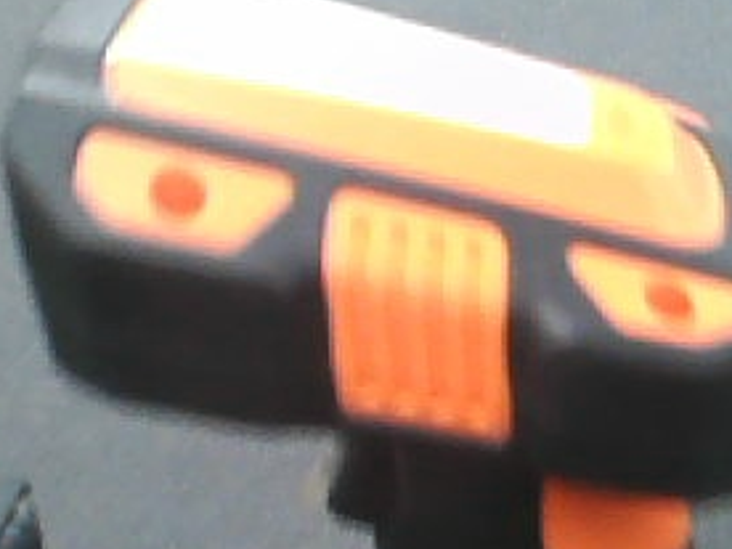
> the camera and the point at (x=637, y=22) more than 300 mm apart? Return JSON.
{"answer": true}
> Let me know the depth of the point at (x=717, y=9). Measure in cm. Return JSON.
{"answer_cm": 61.3}
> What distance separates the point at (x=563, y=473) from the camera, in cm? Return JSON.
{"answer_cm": 16.6}
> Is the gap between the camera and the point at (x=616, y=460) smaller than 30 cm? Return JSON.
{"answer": true}
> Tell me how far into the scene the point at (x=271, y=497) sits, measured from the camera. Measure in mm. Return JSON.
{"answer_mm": 368}
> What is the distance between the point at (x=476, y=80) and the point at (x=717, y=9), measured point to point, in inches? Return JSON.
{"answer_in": 18.7}
